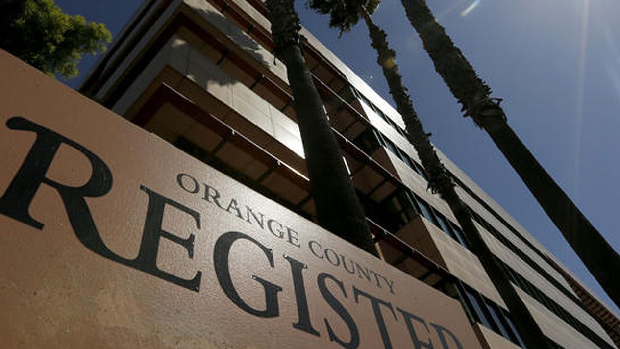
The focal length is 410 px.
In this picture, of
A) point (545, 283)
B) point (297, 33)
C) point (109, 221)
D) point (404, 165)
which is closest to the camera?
point (109, 221)

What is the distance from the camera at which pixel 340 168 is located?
240 inches

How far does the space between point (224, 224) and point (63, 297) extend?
109 centimetres

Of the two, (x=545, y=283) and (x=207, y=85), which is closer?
(x=207, y=85)

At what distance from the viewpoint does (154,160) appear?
8.40ft

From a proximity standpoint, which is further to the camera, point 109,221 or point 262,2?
point 262,2

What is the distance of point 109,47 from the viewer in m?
19.9

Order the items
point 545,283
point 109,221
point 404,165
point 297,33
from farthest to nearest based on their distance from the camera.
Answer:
point 545,283 > point 404,165 > point 297,33 > point 109,221

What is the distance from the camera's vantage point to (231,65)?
14954mm

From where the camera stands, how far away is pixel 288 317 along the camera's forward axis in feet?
8.17

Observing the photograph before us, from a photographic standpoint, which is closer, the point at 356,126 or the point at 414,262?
the point at 414,262

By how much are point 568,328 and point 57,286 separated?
31224 mm

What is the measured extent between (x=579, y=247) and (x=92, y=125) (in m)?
6.09

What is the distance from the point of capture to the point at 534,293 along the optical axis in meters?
25.9

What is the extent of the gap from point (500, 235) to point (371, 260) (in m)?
29.7

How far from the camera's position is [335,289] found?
3055 millimetres

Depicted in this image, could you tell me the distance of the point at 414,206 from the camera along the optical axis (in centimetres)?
1806

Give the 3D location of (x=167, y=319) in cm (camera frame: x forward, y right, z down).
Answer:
(191, -68, 69)

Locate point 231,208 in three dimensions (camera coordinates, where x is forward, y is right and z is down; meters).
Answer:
(2.80, -0.54, 0.23)

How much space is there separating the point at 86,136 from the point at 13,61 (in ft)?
1.93

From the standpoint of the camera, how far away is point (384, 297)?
11.3ft

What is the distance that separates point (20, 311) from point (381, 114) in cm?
2610

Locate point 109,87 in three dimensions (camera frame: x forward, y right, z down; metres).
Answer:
(13.86, -6.90, -3.00)
